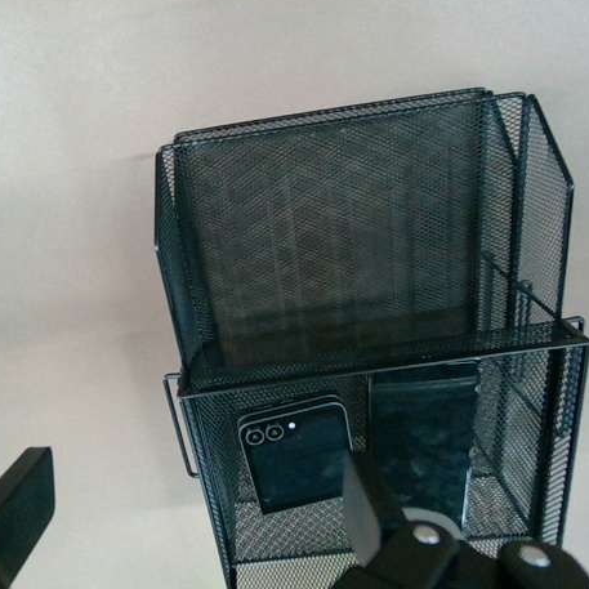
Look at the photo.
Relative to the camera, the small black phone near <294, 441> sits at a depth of 13.0 in.
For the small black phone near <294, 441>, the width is 2.8 in.
